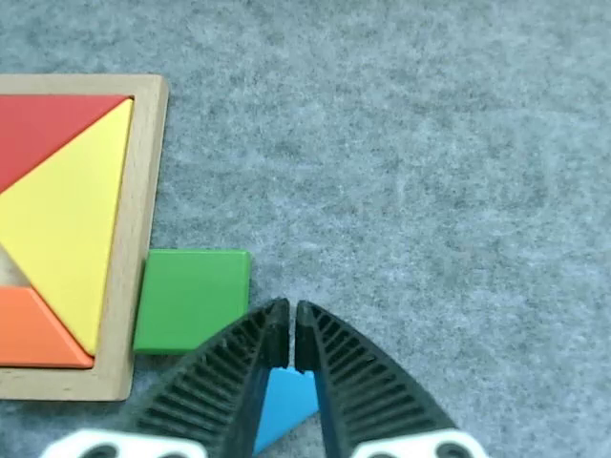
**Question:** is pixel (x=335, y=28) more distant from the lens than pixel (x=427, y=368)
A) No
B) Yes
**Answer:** B) Yes

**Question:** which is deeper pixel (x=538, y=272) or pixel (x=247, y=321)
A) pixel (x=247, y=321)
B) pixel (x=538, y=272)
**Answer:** B) pixel (x=538, y=272)

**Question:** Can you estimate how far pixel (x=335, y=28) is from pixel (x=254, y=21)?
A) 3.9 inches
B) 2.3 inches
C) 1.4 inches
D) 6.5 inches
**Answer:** C) 1.4 inches

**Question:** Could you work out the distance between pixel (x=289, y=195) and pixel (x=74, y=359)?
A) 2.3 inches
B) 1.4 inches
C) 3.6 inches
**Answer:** C) 3.6 inches

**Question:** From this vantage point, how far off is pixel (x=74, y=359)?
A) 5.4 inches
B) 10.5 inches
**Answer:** A) 5.4 inches

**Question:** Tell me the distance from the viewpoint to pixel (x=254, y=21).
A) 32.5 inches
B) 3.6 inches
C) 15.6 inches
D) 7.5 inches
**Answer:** D) 7.5 inches

